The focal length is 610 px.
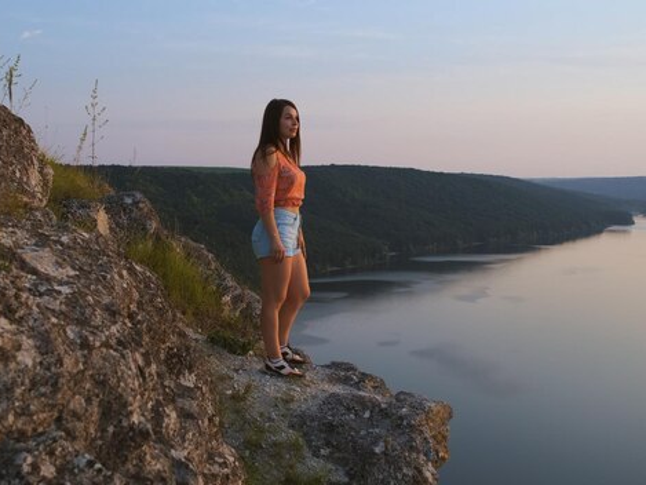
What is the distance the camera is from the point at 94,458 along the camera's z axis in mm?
2392

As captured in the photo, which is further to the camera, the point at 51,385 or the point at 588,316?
the point at 588,316

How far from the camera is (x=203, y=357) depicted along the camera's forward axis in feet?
16.9

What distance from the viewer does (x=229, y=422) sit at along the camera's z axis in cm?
449

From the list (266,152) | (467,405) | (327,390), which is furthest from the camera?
(467,405)

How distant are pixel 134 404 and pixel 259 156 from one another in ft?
7.67

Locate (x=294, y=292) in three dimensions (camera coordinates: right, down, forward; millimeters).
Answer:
(-251, 430, 5213)

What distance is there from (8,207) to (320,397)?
2.98 m

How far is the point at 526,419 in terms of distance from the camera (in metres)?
35.9

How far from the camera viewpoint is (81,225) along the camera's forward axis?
5.54 meters

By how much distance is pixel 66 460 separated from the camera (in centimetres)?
226

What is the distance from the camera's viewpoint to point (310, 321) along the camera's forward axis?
176 ft

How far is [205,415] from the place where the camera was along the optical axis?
355 cm

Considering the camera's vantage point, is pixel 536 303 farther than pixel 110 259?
Yes

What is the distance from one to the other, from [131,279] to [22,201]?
78cm

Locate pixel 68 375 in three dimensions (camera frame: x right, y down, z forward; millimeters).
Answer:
(-1089, 568, 2548)

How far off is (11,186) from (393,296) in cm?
6353

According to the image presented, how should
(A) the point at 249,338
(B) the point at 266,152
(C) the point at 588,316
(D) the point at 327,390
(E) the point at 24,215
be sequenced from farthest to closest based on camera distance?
(C) the point at 588,316, (A) the point at 249,338, (D) the point at 327,390, (B) the point at 266,152, (E) the point at 24,215

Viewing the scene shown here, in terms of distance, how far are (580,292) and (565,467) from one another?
128ft

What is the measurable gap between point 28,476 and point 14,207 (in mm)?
1718

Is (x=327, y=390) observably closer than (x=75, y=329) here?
No

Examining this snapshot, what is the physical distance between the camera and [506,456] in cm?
3162

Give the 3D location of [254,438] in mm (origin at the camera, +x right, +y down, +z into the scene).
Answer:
(-497, 1409, 4361)
